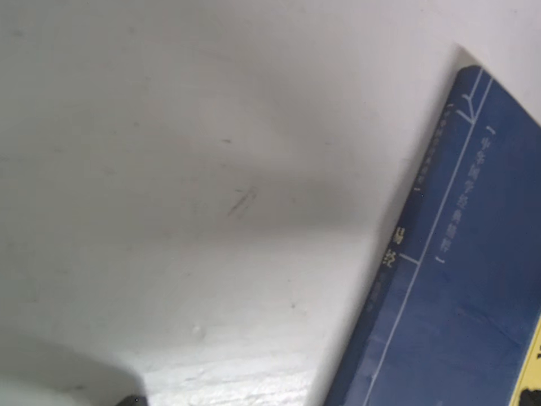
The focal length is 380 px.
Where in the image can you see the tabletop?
(153, 39)

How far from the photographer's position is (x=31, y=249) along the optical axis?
91 mm

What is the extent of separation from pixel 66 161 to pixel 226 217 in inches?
1.44

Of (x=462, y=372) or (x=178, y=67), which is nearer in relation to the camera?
(x=178, y=67)

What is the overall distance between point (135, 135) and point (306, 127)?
0.043 meters

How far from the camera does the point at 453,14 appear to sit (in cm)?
11.7

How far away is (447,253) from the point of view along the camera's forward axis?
12.5 cm

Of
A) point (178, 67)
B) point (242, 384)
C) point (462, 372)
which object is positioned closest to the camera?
point (178, 67)

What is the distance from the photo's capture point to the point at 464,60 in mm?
123

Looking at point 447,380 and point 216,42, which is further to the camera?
point 447,380

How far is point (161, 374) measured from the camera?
106 millimetres

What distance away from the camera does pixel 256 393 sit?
4.63 inches

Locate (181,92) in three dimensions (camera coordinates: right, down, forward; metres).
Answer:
(-0.020, -0.024, 0.094)

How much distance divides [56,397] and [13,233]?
3.7cm

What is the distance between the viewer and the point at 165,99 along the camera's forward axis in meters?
0.093

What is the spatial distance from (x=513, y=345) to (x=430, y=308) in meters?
0.054

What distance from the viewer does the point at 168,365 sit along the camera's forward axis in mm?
106

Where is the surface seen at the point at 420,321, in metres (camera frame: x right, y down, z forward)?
(0.052, 0.039, 0.125)
